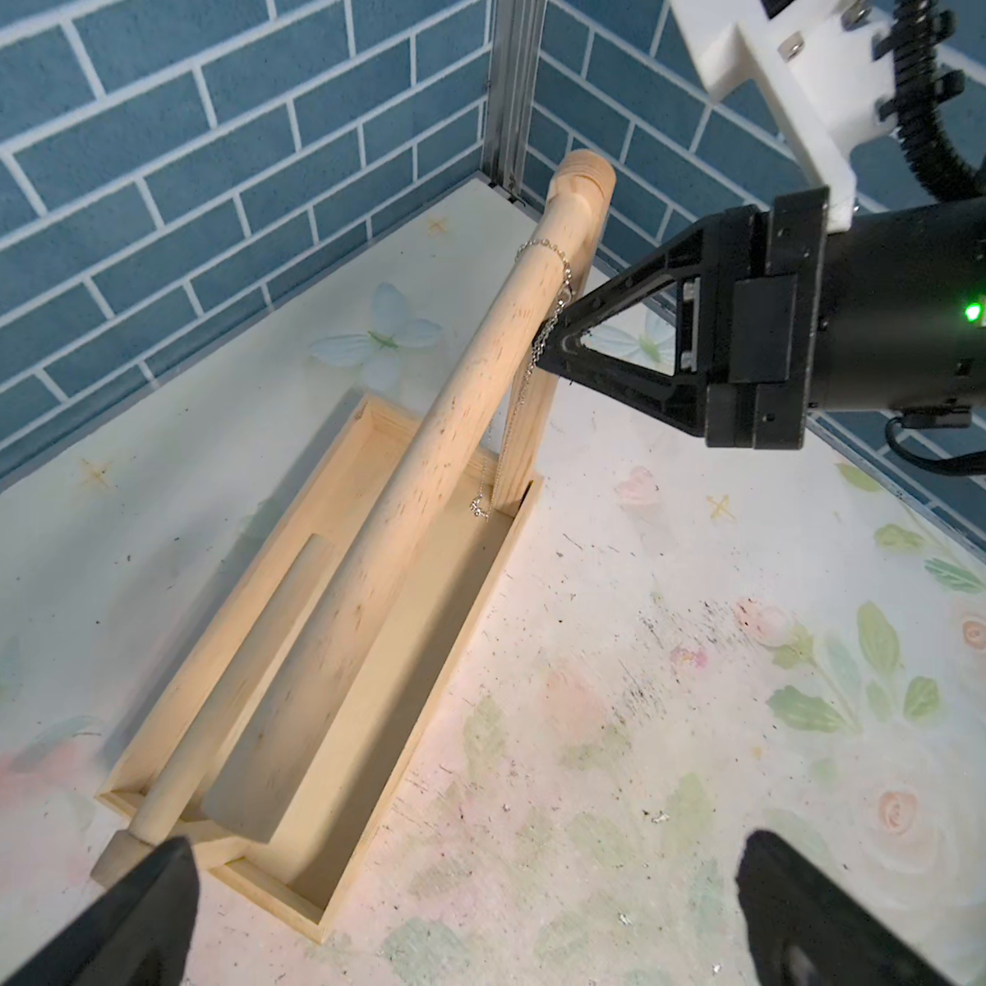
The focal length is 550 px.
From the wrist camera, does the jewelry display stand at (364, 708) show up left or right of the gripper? Going by the photo, left.
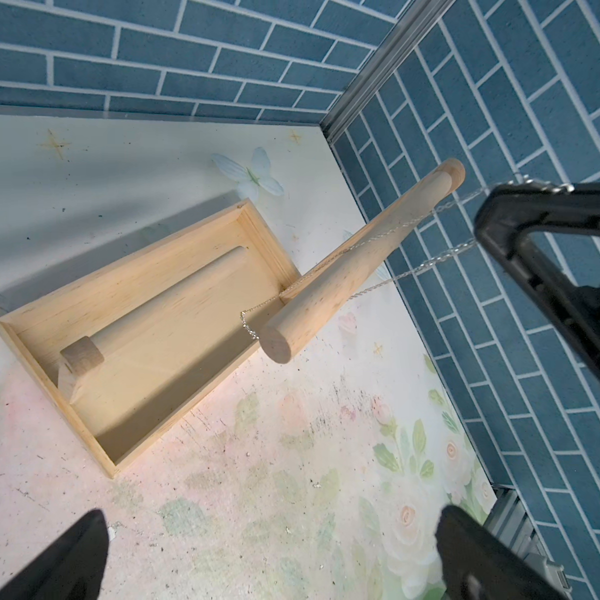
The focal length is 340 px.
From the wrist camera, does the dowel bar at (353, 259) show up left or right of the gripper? Going by the photo, right.
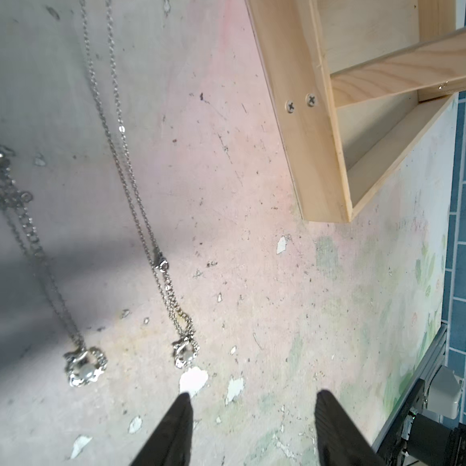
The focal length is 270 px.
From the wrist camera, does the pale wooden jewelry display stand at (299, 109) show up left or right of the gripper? Going by the photo, right.
